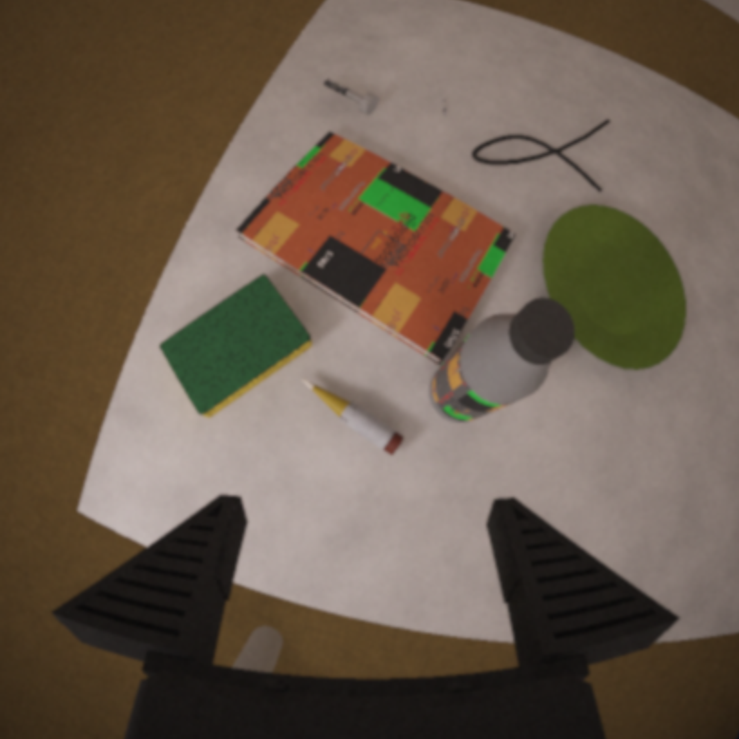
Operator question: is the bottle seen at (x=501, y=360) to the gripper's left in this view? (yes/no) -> No.
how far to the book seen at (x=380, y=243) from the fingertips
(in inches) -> About 11 in.
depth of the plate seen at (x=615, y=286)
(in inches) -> About 15 in.
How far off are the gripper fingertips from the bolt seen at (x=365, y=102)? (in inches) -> About 17 in.
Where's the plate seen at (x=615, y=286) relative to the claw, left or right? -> Right.
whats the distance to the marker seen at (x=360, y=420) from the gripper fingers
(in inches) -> About 8 in.
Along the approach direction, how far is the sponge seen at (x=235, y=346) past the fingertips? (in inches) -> About 8 in.
